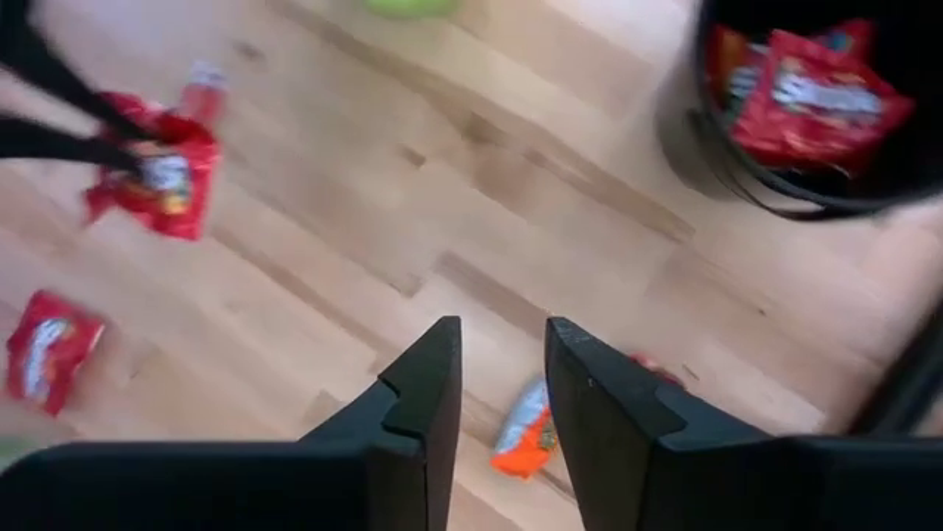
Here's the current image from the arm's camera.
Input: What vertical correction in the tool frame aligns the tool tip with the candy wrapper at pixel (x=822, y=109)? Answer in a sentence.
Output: In the tool frame, the up-or-down offset from the tool line to the candy wrapper at pixel (x=822, y=109) is 4.3 cm up.
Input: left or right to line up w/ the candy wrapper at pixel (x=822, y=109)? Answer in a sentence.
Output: For alignment with the candy wrapper at pixel (x=822, y=109), the direction of travel is right.
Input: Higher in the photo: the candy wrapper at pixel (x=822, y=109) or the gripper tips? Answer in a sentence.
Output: The candy wrapper at pixel (x=822, y=109) is higher in the photo.
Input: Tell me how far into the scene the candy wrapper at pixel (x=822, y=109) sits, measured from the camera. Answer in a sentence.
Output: From the look of it, the candy wrapper at pixel (x=822, y=109) is 25.4 cm from the camera.
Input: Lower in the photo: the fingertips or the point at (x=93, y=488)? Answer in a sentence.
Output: In the photo, the point at (x=93, y=488) appears lower than the fingertips.
